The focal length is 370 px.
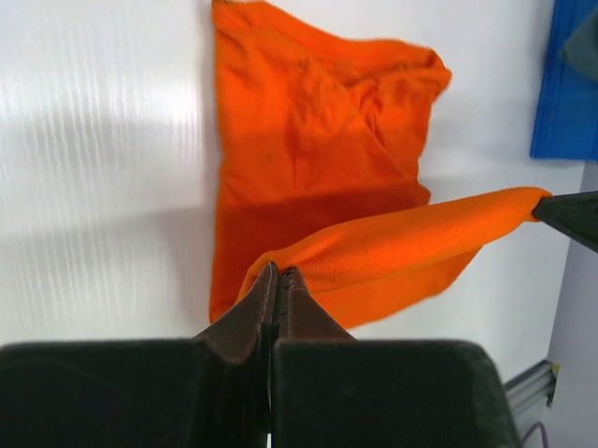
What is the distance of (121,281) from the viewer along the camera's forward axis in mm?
238

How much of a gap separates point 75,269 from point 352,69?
0.809ft

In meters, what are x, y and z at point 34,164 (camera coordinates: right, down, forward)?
(-0.147, -0.033, 0.201)

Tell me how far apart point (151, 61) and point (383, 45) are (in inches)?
7.50

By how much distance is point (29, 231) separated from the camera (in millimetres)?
206

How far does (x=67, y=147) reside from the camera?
8.19 inches

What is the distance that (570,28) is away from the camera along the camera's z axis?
43.4 centimetres

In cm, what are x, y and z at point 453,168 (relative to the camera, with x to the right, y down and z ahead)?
(17.0, -6.1, 39.8)

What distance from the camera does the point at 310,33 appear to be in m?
0.268

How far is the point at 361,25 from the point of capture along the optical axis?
29.7 centimetres

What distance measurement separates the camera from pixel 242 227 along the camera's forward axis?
267 mm

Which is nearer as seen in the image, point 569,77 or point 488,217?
point 488,217

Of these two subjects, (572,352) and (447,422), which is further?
(572,352)

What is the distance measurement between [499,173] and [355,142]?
10.01 inches

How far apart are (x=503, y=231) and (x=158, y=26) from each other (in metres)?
0.257

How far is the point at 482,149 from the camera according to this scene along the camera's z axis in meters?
0.422

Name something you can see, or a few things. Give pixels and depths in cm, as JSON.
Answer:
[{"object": "blue bin", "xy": [562, 112], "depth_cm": 45.4}]

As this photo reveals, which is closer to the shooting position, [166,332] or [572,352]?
[166,332]
